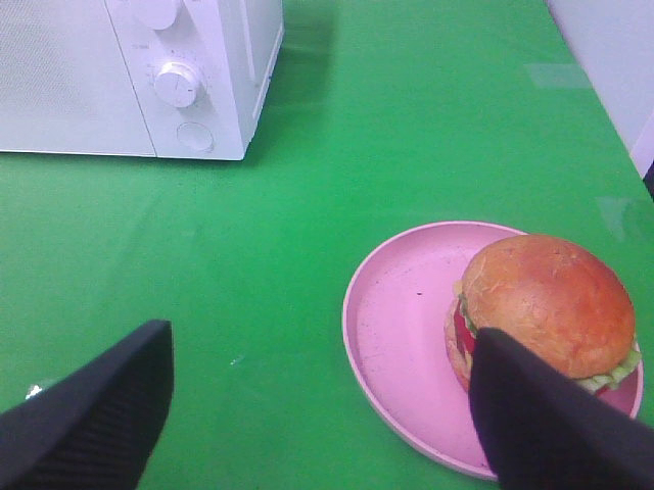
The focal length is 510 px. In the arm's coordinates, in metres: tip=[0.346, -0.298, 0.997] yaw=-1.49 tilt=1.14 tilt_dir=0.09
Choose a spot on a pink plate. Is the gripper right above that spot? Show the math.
Pink plate: pixel (393, 327)
Spot straight below the gripper: below the picture
Error right in the picture: about 0.052 m
Error up in the picture: about 0.159 m
Picture right, in the arm's axes = (cos(yaw), sin(yaw)) = (cos(-1.49), sin(-1.49)) = (0.081, -0.997)
Picture up, in the arm's axes = (-sin(yaw), cos(yaw)) = (0.997, 0.081)
Move = error right * picture right + error up * picture up = 0.052 * (0.081, -0.997) + 0.159 * (0.997, 0.081) = (0.163, -0.039) m
Target = tip + move = (0.346, -0.298) + (0.163, -0.039) = (0.509, -0.337) m
Distance to move = sqrt(0.163^2 + (-0.039)^2) = 0.168 m
Lined up (within 0.02 m)? 0.168 >= 0.02, so no
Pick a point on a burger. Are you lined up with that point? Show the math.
Burger: pixel (547, 306)
Spot straight below the gripper: below the picture
Error right in the picture: about 0.127 m
Error up in the picture: about 0.110 m
Picture right, in the arm's axes = (cos(yaw), sin(yaw)) = (cos(-1.49), sin(-1.49)) = (0.081, -0.997)
Picture up, in the arm's axes = (-sin(yaw), cos(yaw)) = (0.997, 0.081)
Move = error right * picture right + error up * picture up = 0.127 * (0.081, -0.997) + 0.110 * (0.997, 0.081) = (0.120, -0.118) m
Target = tip + move = (0.346, -0.298) + (0.120, -0.118) = (0.466, -0.416) m
Distance to move = sqrt(0.120^2 + (-0.118)^2) = 0.168 m
Lined up (within 0.02 m)? 0.168 >= 0.02, so no
